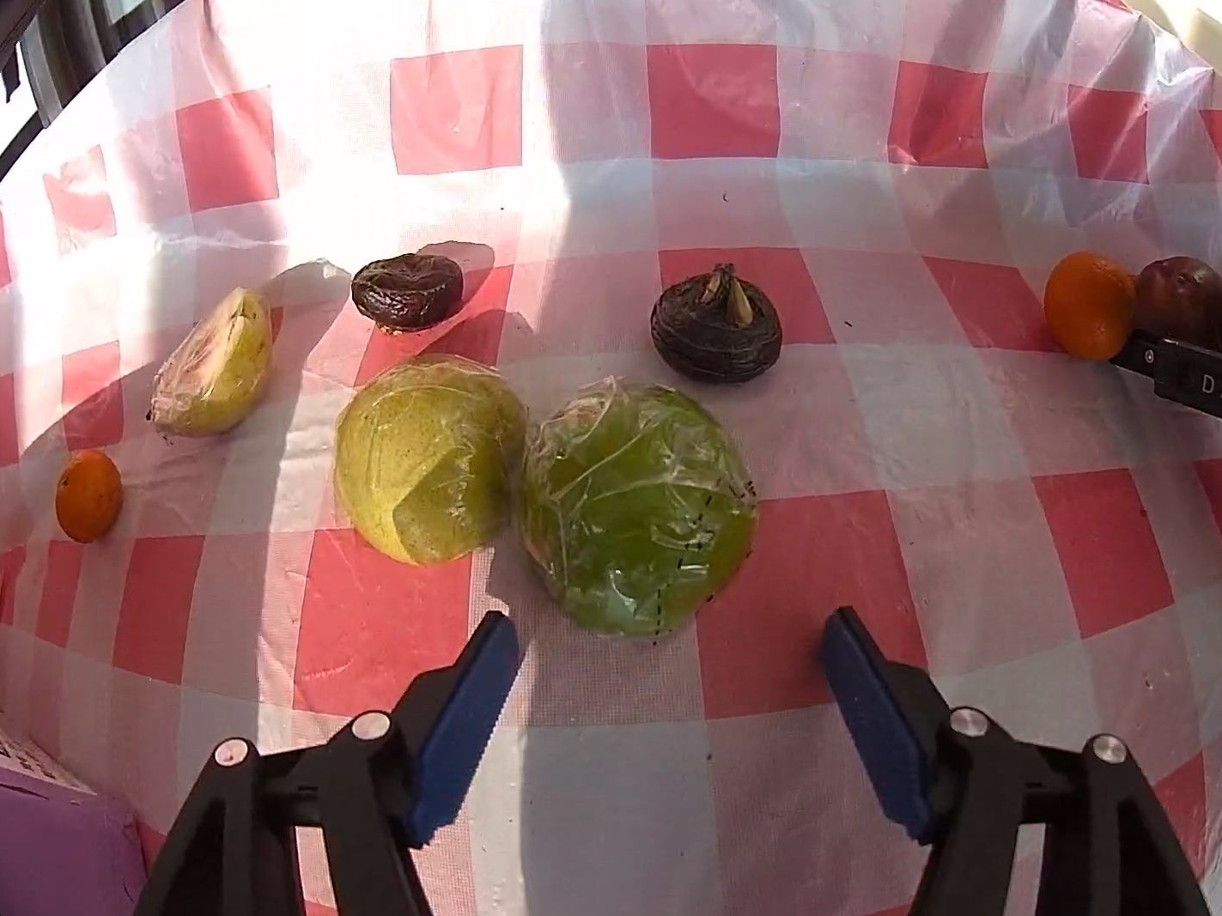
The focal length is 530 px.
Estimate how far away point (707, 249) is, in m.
0.193
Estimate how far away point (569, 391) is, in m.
0.159
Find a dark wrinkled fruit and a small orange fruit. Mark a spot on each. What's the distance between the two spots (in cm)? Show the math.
Dark wrinkled fruit: pixel (714, 326), depth ≈ 14.3 cm
Small orange fruit: pixel (1091, 295), depth ≈ 14.6 cm
Gap in the image plane ≈ 15.2 cm
Depth gap = 14.6 - 14.3 = 0.3 cm
Distance = √(gap in the image plane² + depth gap²) = √(15.2² + 0.3²) = 15.2 cm
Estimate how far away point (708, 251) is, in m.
0.193
